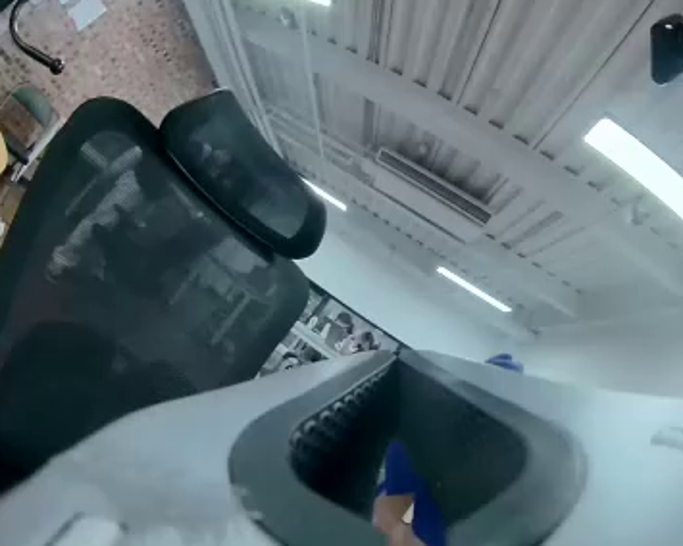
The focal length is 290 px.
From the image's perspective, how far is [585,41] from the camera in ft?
2.91

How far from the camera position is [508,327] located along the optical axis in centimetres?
381.5

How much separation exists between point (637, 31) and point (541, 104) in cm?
78.5

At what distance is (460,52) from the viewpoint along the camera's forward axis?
145.9 cm

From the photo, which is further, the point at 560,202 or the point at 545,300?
the point at 545,300

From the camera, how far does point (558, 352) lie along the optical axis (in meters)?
3.14

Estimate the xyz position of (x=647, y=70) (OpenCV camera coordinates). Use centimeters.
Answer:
(161.2, -98.0, 76.4)

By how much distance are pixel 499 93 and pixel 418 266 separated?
2772 millimetres

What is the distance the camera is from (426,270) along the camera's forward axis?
4.07 meters

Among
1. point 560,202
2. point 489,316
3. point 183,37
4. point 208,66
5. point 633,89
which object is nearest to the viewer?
point 633,89

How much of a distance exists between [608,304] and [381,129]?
10.572ft

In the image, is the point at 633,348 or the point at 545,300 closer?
the point at 633,348

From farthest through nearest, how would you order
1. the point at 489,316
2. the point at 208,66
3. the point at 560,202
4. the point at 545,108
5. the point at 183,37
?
1. the point at 489,316
2. the point at 208,66
3. the point at 183,37
4. the point at 560,202
5. the point at 545,108

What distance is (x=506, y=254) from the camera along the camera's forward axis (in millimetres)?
3134

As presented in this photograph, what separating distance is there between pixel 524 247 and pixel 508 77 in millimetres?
2103

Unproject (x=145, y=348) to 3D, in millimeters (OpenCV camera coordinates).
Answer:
(-287, 121, 407)

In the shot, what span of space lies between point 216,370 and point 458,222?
2.70 meters

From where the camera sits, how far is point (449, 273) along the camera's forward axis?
11.283 ft

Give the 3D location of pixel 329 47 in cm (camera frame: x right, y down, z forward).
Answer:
(-16.8, -196.9, 207.4)

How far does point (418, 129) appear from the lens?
2.38 metres

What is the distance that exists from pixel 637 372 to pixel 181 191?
334.6 centimetres

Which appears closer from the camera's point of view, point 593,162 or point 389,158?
point 593,162

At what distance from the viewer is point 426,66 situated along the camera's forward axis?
173.1 cm
